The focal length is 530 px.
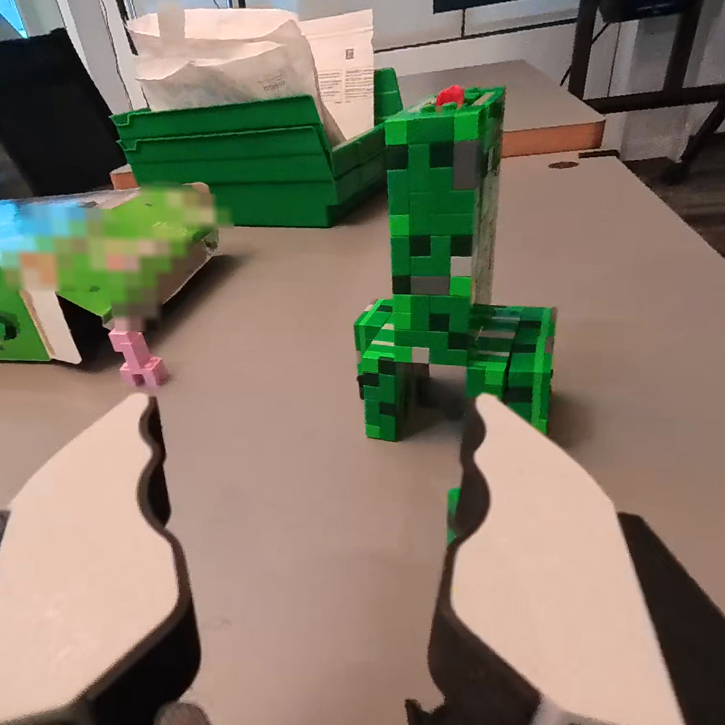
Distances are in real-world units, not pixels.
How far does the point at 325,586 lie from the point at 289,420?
0.117 m

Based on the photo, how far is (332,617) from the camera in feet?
0.602

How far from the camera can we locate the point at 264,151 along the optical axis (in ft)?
1.919

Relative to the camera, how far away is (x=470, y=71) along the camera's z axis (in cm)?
161.9

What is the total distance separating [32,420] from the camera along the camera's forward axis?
0.314 m

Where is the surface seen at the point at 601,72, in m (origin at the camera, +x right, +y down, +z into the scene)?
(1.424, -1.730, 3.701)

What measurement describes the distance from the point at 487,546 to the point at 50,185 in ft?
4.712

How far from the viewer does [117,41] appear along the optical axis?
154.48 inches

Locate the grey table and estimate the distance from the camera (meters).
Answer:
[297,551], 0.212 meters

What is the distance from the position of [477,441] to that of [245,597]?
13.1 centimetres

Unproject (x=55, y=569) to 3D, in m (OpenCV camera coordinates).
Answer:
(-0.045, 0.031, 0.069)

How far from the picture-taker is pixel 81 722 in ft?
0.171

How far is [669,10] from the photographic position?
243.3cm

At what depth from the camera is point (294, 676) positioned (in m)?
0.164

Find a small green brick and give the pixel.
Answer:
(453, 511)
